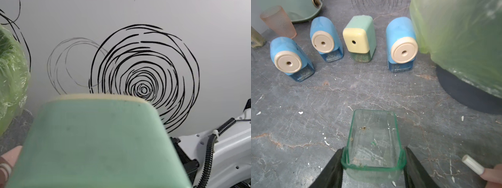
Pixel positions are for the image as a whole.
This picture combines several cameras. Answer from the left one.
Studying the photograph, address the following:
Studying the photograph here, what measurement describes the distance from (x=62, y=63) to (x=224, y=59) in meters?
0.46

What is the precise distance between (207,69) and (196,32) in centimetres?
10.3

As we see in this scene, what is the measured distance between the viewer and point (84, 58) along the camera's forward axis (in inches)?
29.68

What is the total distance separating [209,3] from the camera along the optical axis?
710 mm

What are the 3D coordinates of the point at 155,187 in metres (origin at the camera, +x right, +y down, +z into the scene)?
(0.007, 0.023, 0.071)

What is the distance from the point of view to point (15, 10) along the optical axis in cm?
71.7

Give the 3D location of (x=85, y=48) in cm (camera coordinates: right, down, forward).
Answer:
(-11.9, -12.6, 74.5)

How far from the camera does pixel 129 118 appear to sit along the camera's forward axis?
0.324 feet

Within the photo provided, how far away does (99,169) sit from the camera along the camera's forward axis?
0.07 meters

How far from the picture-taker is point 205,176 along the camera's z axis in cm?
41.2

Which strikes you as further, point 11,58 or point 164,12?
point 164,12

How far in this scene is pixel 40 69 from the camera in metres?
0.77

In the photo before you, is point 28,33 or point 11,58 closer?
point 11,58

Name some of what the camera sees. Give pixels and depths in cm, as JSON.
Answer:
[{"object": "green sharpener", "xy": [100, 173], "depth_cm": 7.1}]

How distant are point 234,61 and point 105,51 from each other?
357 mm

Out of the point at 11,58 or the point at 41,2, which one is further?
the point at 41,2

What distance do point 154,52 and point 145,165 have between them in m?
0.69

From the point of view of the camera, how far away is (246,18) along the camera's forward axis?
71.9 cm
